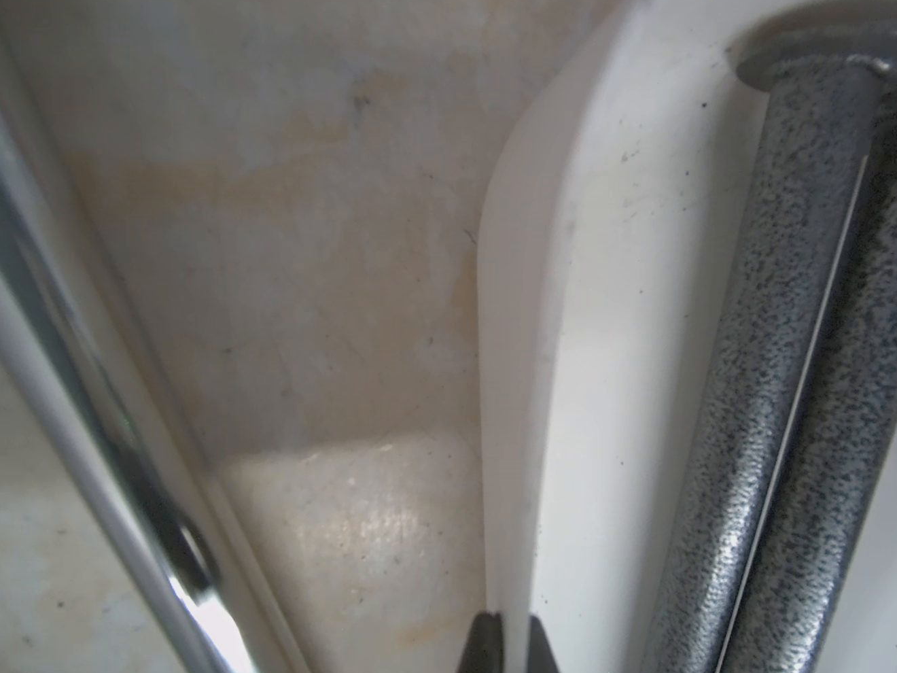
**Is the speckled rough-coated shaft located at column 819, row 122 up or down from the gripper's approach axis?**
up

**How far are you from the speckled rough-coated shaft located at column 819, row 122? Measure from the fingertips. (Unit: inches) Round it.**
4

